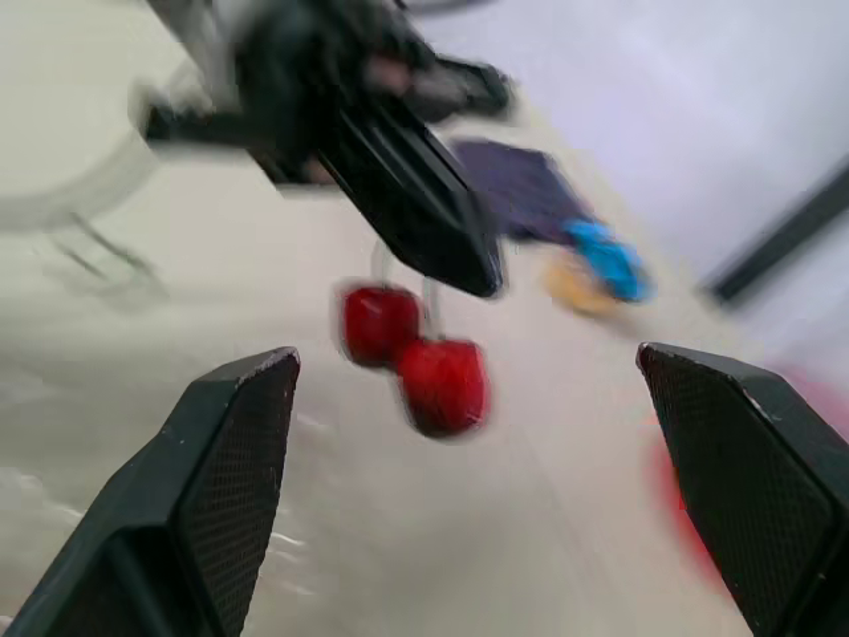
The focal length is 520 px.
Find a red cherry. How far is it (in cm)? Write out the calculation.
Location: (378, 312)
Opposite edges: (380, 285), (380, 365)
Size in pixels = 365 - 285 = 80 px
Actual size ≈ 2.3 cm
Distance from the camera = focal length · actual size / size in pixels = 520 · 2.3 / 80 = 14.9 cm
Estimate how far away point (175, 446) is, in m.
0.06
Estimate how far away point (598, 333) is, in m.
0.48
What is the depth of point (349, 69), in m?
0.15
